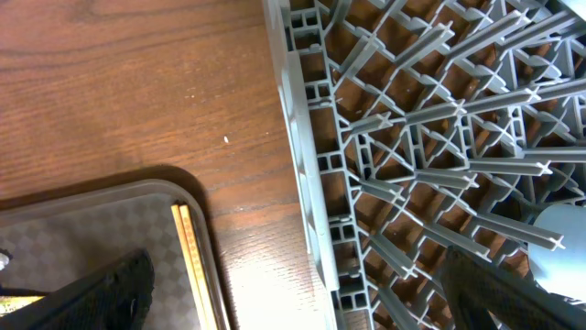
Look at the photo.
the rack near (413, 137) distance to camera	0.28 m
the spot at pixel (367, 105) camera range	0.29 m
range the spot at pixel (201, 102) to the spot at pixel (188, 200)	0.10 m
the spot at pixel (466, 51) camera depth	0.26 m
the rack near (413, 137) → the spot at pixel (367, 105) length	0.05 m
